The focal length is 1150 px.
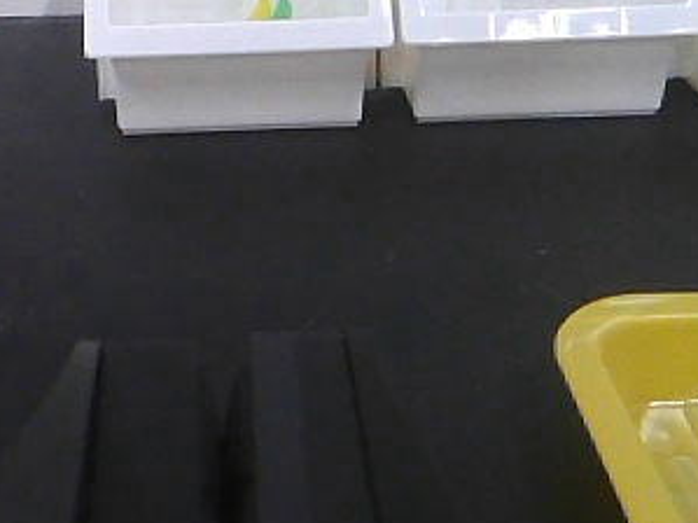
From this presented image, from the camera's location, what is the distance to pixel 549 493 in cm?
37.5

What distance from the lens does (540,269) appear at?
1.619ft

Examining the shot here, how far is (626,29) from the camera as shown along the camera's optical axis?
0.58 m

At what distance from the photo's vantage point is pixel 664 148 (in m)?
0.60

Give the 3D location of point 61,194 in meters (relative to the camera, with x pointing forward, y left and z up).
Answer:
(0.540, 0.136, 0.031)

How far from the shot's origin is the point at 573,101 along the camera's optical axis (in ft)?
2.03

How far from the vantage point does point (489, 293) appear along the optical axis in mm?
475

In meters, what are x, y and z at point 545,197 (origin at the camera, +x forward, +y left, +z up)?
(0.549, -0.090, 0.030)

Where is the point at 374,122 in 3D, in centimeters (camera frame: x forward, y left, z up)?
(61.6, -1.4, 7.4)

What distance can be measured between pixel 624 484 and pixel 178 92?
331 mm

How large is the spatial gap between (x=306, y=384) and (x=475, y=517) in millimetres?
272

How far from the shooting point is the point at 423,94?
607mm

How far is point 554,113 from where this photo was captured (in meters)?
0.62

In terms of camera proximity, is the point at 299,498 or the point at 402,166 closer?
the point at 299,498

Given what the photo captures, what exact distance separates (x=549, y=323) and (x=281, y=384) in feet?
1.20

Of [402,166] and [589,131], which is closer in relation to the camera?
[402,166]

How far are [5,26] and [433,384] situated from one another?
0.46 meters

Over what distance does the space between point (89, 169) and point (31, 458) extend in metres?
0.48

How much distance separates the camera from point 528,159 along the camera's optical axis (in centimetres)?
58.3

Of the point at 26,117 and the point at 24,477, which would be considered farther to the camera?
the point at 26,117

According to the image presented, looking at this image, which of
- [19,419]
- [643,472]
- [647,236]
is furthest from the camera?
[647,236]

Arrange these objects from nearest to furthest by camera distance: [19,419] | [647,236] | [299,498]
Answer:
[299,498] → [19,419] → [647,236]

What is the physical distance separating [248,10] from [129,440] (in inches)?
24.56
